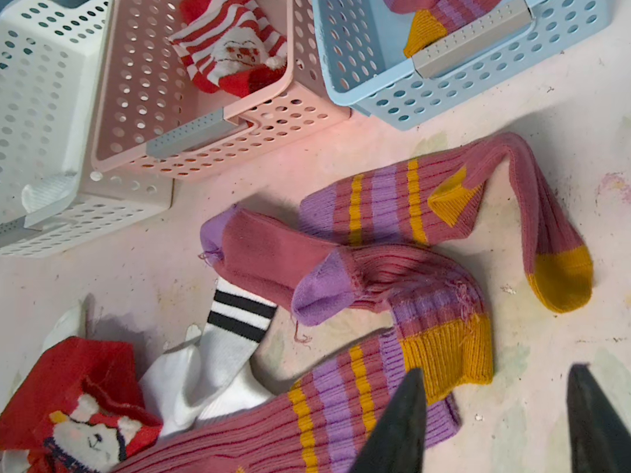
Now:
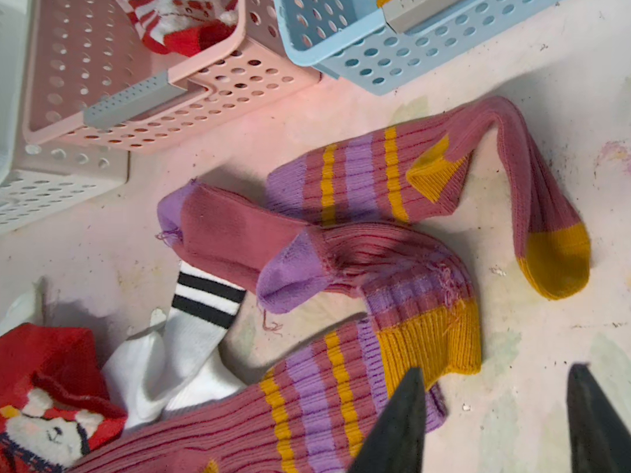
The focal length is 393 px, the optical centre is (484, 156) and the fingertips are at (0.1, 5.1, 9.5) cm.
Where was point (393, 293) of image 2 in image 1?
[415, 305]
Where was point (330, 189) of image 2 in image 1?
[358, 214]
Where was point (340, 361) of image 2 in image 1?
[363, 373]
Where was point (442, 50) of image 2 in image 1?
[460, 92]
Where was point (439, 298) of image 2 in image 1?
[456, 311]
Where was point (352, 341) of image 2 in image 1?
[374, 354]
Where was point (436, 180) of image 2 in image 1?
[454, 206]
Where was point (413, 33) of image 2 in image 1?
[436, 78]
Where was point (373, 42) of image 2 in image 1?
[402, 85]
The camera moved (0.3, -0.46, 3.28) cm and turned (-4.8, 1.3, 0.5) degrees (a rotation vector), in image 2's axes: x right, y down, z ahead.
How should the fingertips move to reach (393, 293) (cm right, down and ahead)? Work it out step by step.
Same point in image 1: (415, 305)
Lens distortion: small, but non-square pixels can throw off triangulation
Depth by eye: about 21.9 cm
Right of the camera: about -5.1 cm
Down from the camera: about 7.1 cm
From the fingertips = (right, down, depth) - fingertips = (-5.1, 7.1, 21.9) - (0.1, 5.1, 9.5) = (-5.2, 2.0, 12.4) cm
Is that point where the fingertips would close? no
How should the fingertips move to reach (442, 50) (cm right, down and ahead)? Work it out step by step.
Same point in image 1: (460, 92)
Lens distortion: small
With the camera's turn undone = (460, 92) rotated by (4.8, -1.3, -0.5) degrees = (450, 58)
Shift in x = 450 - 442 = 8 px, too small to triangulate
Depth by eye: about 28.4 cm
Right of the camera: about -3.0 cm
Down from the camera: about -7.1 cm
From the fingertips = (right, down, depth) - fingertips = (-3.0, -7.1, 28.4) - (0.1, 5.1, 9.5) = (-3.1, -12.2, 18.9) cm
Is that point where the fingertips would close? no
